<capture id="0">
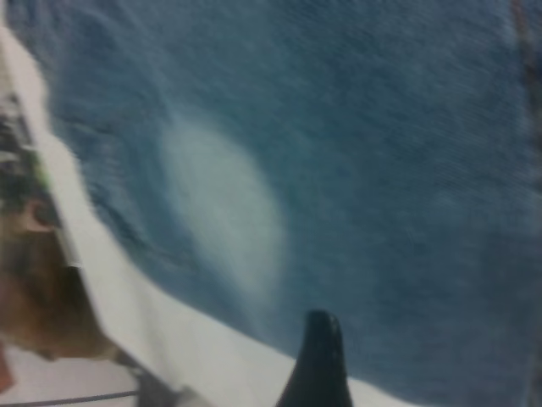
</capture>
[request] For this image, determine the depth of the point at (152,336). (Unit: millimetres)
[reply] Roughly 539 millimeters.
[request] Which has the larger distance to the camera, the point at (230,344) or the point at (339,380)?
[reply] The point at (230,344).
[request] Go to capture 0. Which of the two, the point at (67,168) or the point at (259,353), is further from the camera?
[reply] The point at (67,168).
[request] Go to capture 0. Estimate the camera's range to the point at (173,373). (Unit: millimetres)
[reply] Roughly 515 millimeters.
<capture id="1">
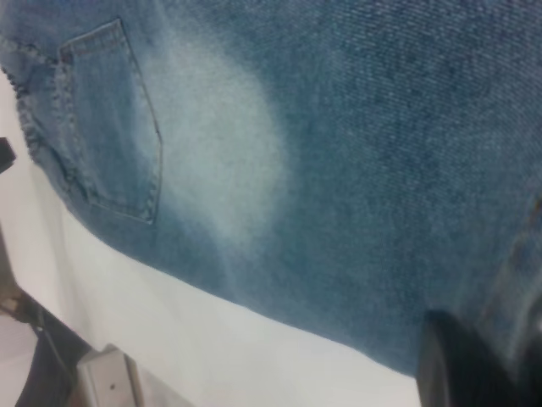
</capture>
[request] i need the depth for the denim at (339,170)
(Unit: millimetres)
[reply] Roughly 171 millimeters.
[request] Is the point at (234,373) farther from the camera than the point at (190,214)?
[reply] Yes.
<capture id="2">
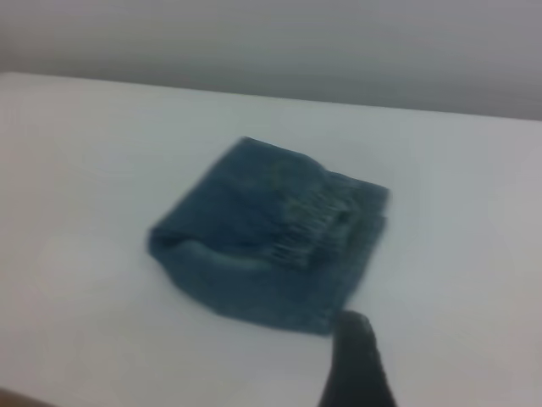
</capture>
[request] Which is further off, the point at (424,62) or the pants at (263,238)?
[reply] The point at (424,62).
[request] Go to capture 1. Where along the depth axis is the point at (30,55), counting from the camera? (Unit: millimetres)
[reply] Roughly 369 millimeters.
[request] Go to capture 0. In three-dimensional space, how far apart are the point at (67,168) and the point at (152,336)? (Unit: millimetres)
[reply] Roughly 237 millimeters.
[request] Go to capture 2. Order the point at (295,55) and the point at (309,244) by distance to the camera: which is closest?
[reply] The point at (309,244).
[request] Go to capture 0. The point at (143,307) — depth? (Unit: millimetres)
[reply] Roughly 531 millimeters.
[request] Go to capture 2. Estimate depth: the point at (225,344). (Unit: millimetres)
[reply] Roughly 575 millimeters.
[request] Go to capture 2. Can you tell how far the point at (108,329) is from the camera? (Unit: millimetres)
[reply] Roughly 599 millimeters.
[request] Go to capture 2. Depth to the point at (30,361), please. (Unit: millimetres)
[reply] Roughly 580 millimeters.
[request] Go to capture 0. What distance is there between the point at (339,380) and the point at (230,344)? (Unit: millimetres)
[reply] Roughly 268 millimeters.
